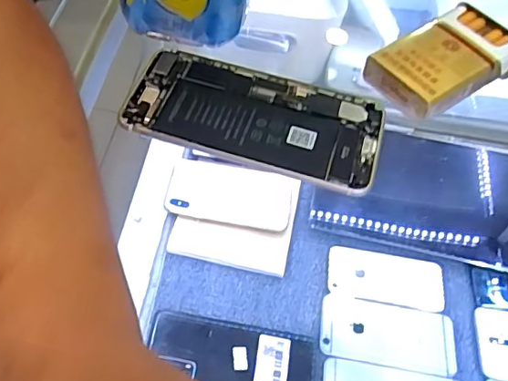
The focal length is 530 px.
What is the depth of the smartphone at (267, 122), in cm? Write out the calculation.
Edge pixels: (134, 87), (379, 154)
Real size across the line of sight ≈ 15.8 cm
Apparent size = √((379 − 134)² + (154 − 87)²) = 254 px
Distance = focal length × real size ÷ apparent size = 530 × 15.8 ÷ 254 = 33.0 cm
